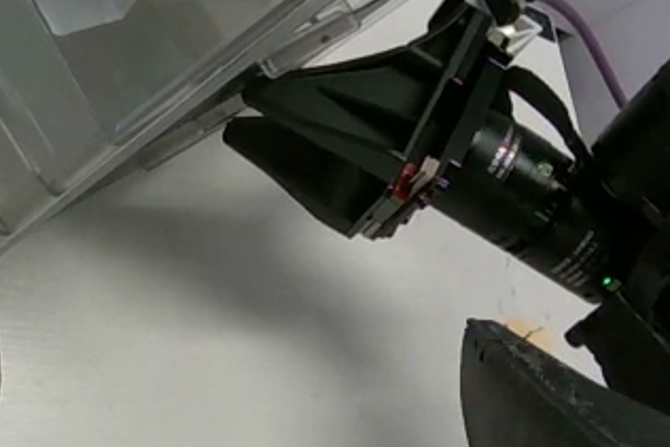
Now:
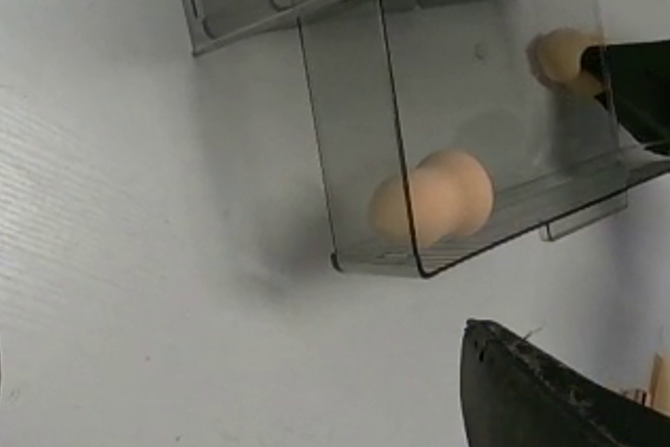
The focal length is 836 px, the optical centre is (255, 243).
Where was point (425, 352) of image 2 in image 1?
[275, 419]
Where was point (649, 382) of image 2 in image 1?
hidden
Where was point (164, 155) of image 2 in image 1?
out of view
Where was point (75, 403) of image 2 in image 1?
out of view
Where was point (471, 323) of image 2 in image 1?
on the gripper
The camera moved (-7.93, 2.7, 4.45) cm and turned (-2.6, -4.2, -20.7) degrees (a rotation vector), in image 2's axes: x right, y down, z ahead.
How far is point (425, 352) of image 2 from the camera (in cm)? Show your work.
Match in image 1: (275, 419)
Lens distortion: small
Without the rotation = (275, 419) rotated by (2.6, 4.2, 20.7) degrees = (278, 387)
Parallax in x = 278 - 425 = -147 px
Pixels from centre = 278 - 255 = 23 px
Depth = (focal length · move right - pixels from centre · move ahead) / parallax = (836 · (-7.93) - 23 · 4.45) / (-147) = (-6629.48 - 102.35) / (-147) = -6731.83 / (-147) = 45.8 cm
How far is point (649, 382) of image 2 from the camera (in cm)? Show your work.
Match in image 1: hidden, so can't triangulate
Estimated depth ≈ 59.4 cm
